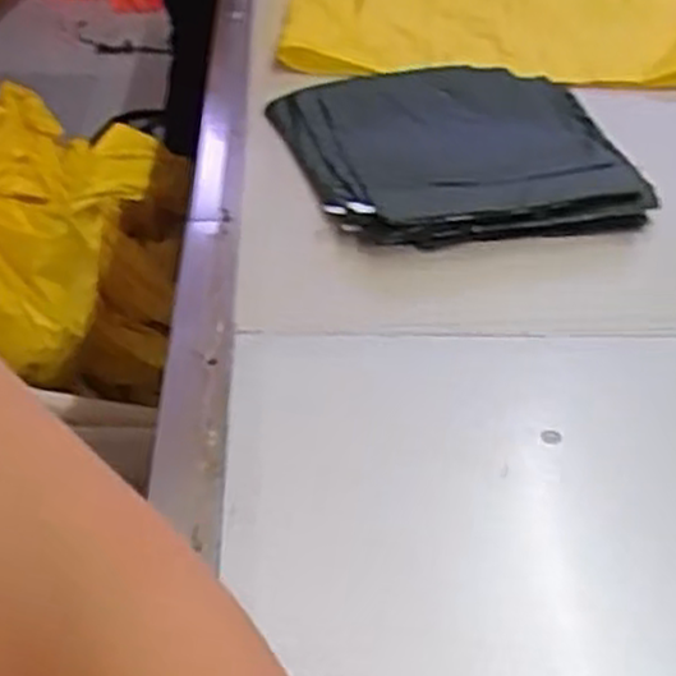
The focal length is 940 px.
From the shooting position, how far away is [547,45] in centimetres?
125.5

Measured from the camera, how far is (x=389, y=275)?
0.846 m

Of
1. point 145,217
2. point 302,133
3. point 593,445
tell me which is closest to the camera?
point 593,445

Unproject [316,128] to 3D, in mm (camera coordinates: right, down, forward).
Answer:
(-23, -232, 1071)

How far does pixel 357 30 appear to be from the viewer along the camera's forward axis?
4.080ft

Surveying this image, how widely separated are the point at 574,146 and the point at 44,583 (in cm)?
85.7

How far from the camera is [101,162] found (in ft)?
4.521

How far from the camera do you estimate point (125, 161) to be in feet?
4.491

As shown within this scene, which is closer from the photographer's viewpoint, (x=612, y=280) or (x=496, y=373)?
(x=496, y=373)

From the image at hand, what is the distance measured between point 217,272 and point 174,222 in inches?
28.75

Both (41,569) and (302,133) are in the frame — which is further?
(302,133)

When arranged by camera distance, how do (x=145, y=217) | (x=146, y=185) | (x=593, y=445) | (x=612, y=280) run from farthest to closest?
(x=145, y=217) → (x=146, y=185) → (x=612, y=280) → (x=593, y=445)

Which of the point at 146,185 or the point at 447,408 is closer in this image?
the point at 447,408

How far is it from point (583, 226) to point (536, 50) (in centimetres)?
45.6

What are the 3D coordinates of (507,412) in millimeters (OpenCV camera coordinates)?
(127, 56, 697)

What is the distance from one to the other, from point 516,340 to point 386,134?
0.346m

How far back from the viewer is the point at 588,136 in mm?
1020

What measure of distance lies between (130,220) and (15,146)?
0.206 m

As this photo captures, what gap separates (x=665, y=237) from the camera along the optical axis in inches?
35.48

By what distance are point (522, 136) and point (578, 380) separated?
1.229 feet

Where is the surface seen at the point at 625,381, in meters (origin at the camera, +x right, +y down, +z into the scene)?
(0.224, 0.034, 0.720)

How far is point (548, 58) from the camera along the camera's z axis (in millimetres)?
1246

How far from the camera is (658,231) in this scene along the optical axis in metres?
0.900
